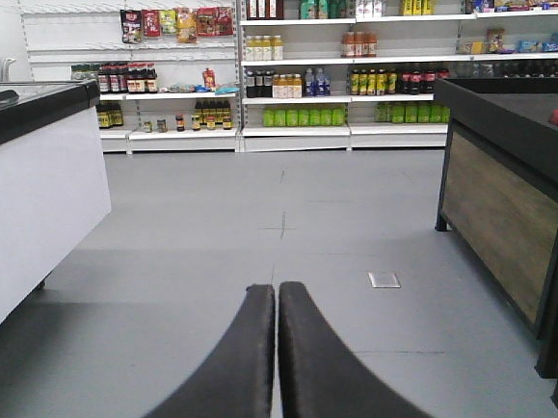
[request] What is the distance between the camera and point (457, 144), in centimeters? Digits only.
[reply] 217.6
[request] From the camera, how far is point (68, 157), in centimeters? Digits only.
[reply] 157.9
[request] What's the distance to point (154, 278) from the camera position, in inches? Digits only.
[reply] 82.0
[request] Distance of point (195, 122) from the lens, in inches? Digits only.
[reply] 159.7
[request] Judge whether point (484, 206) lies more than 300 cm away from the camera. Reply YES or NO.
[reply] NO
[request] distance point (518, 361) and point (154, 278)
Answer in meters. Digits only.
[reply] 1.422
